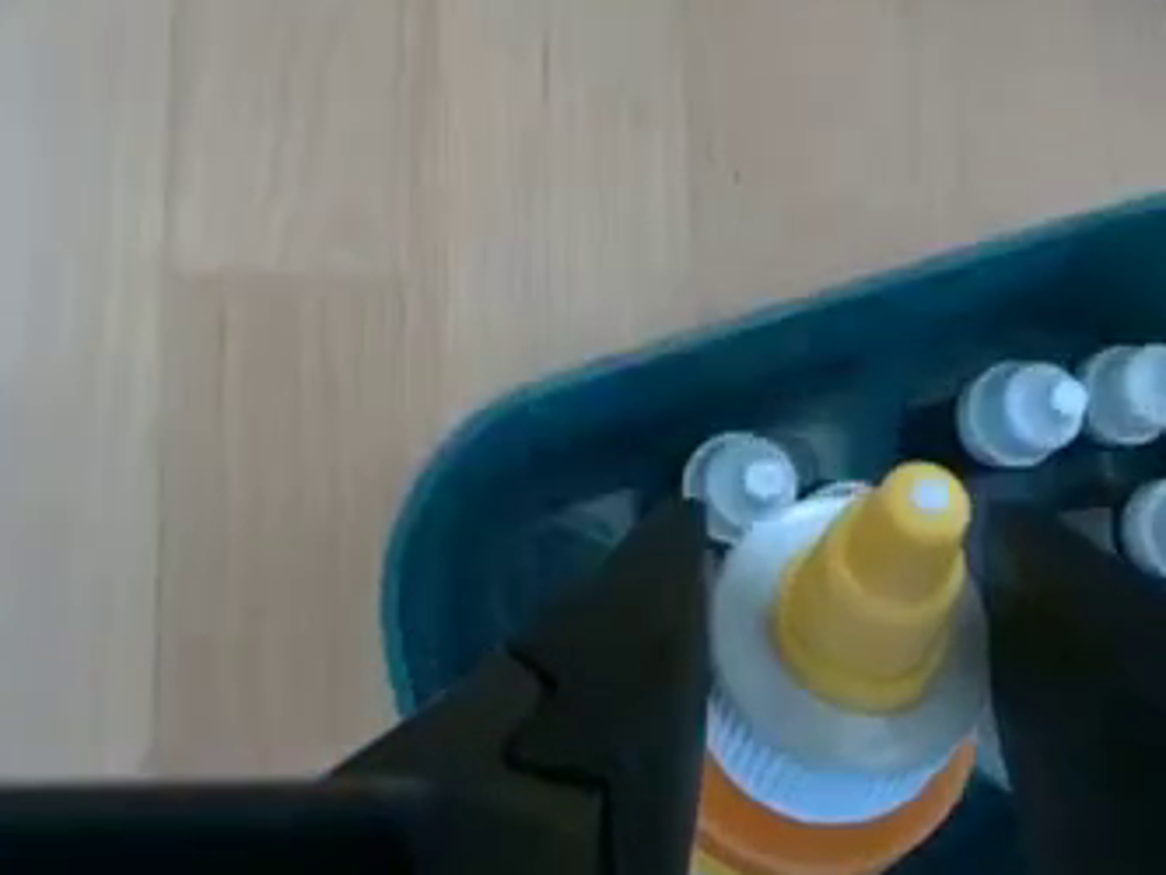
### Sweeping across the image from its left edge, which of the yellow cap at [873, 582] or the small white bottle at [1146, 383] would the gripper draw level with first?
the yellow cap

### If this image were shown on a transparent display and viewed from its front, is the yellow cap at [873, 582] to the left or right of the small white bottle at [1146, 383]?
left

